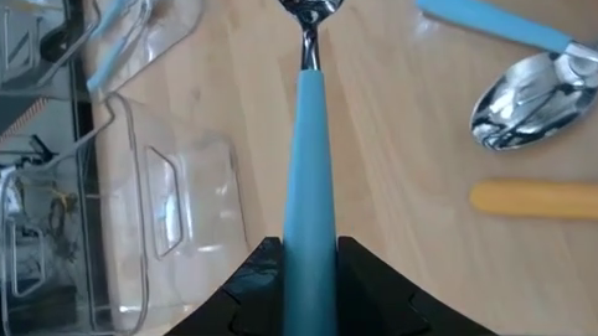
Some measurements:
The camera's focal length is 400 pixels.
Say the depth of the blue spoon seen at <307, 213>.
~10.4 centimetres
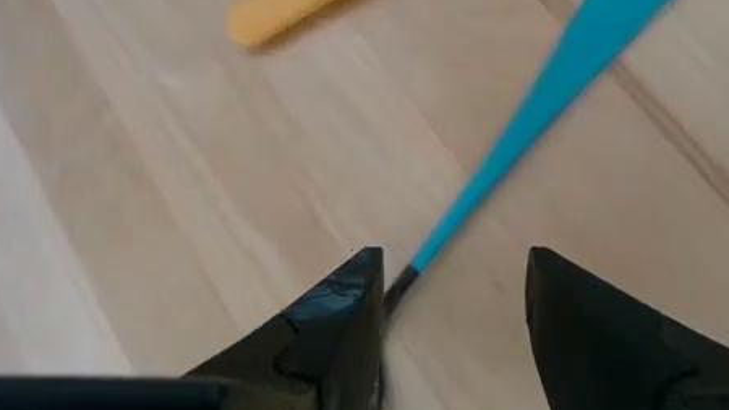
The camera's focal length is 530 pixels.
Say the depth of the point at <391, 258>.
~15.7 centimetres
